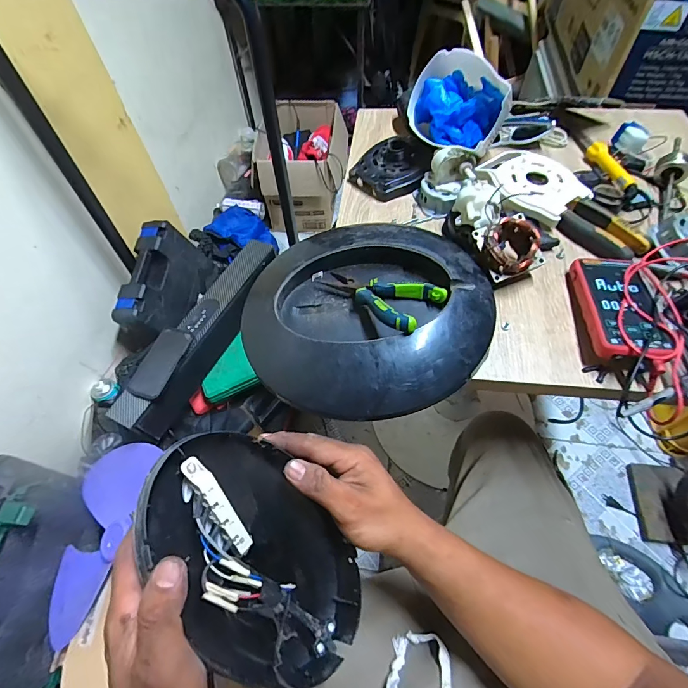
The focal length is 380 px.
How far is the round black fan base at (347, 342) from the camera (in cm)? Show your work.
Edges: (241, 318), (496, 318)
True size ≈ 30.8 cm
Apparent size = 496 - 241 = 255 px
Distance from the camera = focal length * true size / apparent size = 380 * 30.8 / 255 = 45.9 cm
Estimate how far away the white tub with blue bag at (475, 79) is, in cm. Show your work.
Edges: (485, 58), (434, 147)
True size ≈ 14.6 cm
Apparent size = sqrt((485 - 434)^2 + (147 - 58)^2) = 103 px
Distance from the camera = focal length * true size / apparent size = 380 * 14.6 / 103 = 53.9 cm
